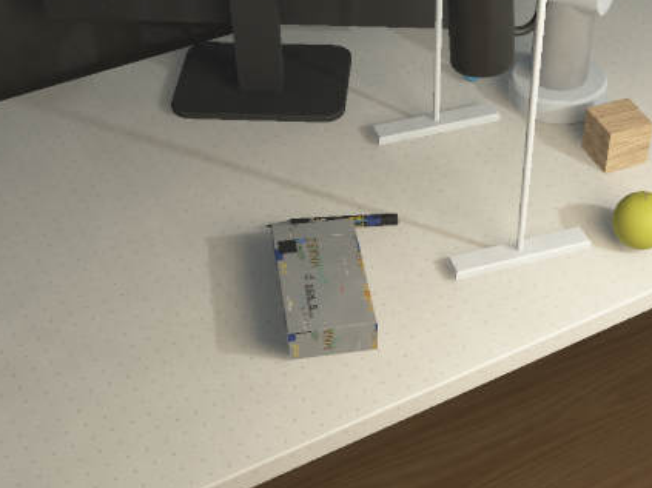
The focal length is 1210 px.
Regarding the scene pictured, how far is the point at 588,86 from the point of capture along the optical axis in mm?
1519

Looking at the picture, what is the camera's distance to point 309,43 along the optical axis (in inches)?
66.23

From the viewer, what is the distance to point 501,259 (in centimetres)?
131.2

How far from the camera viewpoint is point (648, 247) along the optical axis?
4.297ft

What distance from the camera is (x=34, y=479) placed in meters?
1.125

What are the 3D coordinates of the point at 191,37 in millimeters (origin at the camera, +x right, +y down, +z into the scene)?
(-190, -294, 1778)

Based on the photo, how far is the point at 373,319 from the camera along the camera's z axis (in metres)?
1.211

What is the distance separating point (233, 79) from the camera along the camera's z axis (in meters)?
1.603

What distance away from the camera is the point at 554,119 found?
1.511m

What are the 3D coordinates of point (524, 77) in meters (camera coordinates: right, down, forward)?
(0.252, -0.211, 1.539)

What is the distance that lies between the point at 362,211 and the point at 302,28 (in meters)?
0.412
